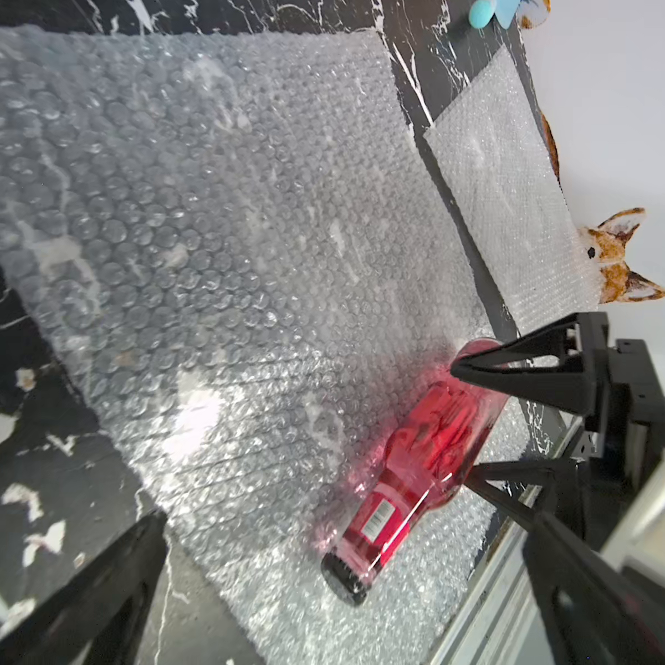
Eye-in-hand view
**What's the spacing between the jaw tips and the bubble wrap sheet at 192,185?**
Looks like 17.6 cm.

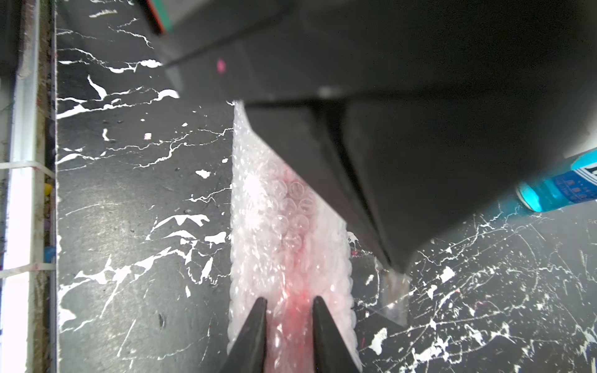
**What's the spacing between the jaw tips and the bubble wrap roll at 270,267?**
Looks like 1.9 cm.

